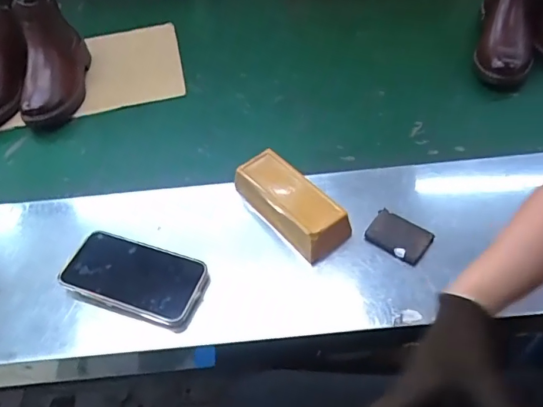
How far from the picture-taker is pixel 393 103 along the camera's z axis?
75.4cm

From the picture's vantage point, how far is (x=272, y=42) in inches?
46.28

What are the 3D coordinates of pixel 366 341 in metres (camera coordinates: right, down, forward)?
(0.102, 0.147, 0.505)

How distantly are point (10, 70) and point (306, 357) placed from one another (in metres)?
0.659

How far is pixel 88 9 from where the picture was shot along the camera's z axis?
1.127 metres

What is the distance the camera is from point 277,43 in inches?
46.28

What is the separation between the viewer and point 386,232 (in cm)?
55.7

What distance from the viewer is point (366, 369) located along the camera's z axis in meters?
0.519

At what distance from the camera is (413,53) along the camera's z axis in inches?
43.86

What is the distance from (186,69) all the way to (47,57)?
0.755 feet

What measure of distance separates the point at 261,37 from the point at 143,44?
442 mm

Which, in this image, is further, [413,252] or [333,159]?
[333,159]

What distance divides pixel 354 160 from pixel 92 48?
1.852ft

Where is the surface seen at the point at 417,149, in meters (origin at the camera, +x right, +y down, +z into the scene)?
(0.216, -0.080, 0.688)

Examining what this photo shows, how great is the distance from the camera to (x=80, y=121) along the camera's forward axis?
0.791 m

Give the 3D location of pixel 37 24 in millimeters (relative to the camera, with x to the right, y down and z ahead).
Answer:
(-388, -297, 775)

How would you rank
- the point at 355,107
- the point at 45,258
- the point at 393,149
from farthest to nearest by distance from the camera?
the point at 355,107 > the point at 393,149 > the point at 45,258

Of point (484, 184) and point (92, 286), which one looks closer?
point (92, 286)

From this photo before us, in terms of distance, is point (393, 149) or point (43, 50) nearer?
point (393, 149)

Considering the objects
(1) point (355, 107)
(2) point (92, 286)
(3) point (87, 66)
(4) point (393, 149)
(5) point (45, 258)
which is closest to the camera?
(2) point (92, 286)

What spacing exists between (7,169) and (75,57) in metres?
0.235

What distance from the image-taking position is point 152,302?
0.539 metres

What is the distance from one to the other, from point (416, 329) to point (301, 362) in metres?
0.129
